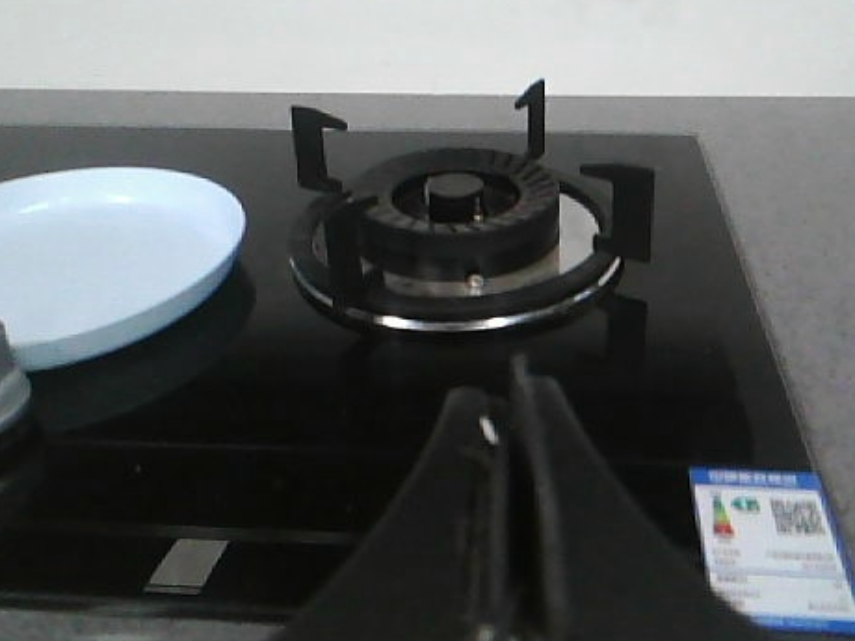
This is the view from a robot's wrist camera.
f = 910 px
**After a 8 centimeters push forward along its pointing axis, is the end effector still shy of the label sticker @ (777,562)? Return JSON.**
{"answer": true}

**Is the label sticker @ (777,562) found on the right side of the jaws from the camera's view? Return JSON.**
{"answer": true}

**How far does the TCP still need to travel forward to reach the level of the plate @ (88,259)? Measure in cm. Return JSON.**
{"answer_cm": 33.6}

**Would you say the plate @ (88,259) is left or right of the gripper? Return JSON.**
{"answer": "left"}

